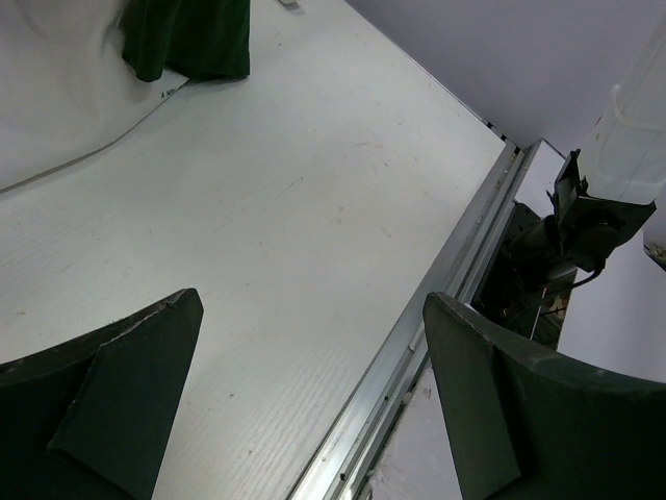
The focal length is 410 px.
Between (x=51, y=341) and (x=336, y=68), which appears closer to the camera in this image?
(x=51, y=341)

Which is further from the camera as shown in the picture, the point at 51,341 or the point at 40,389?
the point at 51,341

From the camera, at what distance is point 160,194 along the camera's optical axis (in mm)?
326

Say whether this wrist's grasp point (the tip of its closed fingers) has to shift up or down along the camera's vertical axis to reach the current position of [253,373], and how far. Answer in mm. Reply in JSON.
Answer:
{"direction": "down", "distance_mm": 68}

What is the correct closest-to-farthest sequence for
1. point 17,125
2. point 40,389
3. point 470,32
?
point 40,389
point 17,125
point 470,32

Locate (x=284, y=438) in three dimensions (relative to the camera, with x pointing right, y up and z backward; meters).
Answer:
(-0.028, -0.126, -0.278)

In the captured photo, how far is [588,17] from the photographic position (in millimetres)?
532

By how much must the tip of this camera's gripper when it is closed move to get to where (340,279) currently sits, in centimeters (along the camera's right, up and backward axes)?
(1.9, -0.6, -21.3)

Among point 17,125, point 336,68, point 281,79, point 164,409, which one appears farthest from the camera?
point 336,68

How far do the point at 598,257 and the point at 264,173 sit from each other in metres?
0.322

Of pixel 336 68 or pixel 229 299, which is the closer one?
pixel 229 299

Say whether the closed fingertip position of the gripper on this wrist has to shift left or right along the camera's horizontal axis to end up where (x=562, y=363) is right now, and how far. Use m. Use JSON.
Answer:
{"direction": "right", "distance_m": 0.053}

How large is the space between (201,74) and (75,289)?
24.6 centimetres

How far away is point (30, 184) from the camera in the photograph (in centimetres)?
28.5

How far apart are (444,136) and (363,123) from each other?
0.425 ft

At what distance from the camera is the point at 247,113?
0.411 meters

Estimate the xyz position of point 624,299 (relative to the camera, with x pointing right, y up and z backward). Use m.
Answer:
(0.405, -0.061, -0.545)

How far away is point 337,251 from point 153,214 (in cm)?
15.9

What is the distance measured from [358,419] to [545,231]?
277mm

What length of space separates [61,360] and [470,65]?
0.697m

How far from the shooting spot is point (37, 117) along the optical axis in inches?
11.93

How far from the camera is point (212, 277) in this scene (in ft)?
1.023

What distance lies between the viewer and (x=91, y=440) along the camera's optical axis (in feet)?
0.274

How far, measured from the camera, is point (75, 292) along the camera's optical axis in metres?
0.266

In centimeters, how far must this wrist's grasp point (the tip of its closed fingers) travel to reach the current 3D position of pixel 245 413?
16.3

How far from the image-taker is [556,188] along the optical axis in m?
0.403

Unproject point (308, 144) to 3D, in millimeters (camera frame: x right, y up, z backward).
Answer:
(-17, 115, -427)
